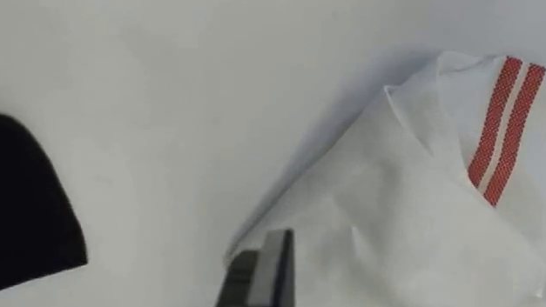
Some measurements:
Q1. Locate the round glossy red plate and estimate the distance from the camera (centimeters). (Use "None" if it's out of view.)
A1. None

Q2. distance from camera to point (149, 119)? (Unit: centimeters)
A2. 38.2 cm

